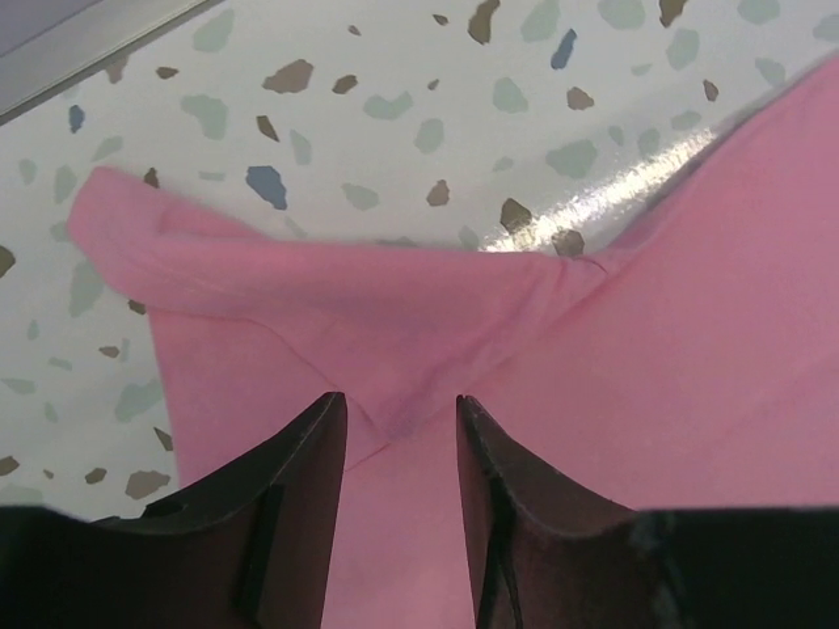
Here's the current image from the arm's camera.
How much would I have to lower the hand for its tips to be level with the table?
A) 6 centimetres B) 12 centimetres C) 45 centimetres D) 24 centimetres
A
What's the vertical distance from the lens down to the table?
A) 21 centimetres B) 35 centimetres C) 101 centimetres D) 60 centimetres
A
